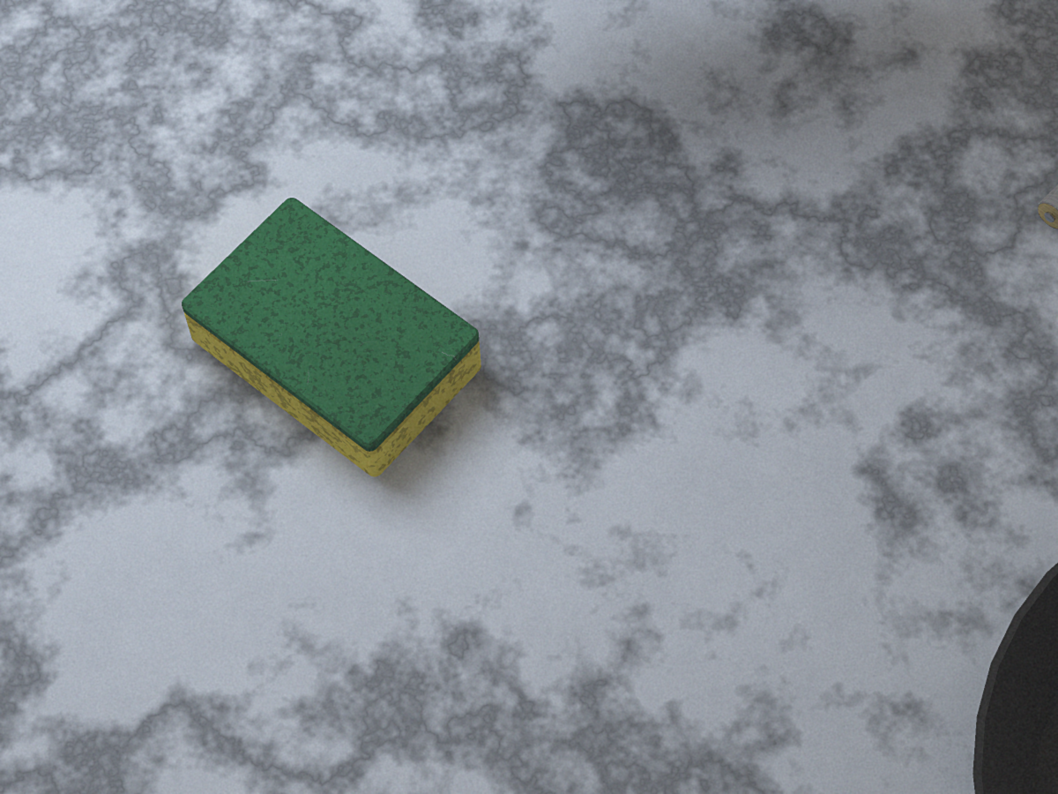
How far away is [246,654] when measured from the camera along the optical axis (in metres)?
0.86

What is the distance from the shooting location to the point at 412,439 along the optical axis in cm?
89.7

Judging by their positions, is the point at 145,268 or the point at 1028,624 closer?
the point at 1028,624

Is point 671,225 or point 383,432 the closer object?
point 383,432

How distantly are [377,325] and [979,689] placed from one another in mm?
268

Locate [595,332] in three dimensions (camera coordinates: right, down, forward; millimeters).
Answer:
(27, -26, 922)

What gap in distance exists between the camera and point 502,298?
930mm

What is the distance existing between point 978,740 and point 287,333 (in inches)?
12.00

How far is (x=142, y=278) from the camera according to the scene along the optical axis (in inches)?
36.93

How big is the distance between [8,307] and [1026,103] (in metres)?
0.43

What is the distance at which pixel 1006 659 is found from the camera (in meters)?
0.81

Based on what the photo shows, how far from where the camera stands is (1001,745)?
31.69 inches

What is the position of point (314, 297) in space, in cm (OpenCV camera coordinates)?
(-8.4, -3.9, 89.8)

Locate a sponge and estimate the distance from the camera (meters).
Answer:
[333, 335], 0.890 meters

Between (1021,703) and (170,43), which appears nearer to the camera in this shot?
(1021,703)

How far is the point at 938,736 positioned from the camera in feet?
2.75

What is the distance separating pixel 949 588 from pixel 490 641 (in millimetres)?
175

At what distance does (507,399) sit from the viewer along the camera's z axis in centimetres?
90.9
